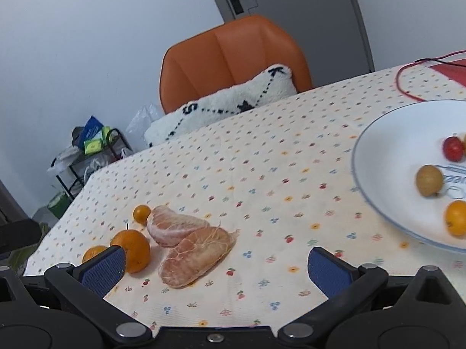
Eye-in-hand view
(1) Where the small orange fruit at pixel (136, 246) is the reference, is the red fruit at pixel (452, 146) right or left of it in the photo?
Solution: right
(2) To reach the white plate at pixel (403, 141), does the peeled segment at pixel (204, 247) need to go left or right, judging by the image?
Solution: right
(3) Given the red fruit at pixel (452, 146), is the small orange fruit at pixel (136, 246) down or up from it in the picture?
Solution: down
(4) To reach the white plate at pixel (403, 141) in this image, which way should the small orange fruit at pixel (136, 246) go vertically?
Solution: up
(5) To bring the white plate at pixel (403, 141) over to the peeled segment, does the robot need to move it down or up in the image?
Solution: down
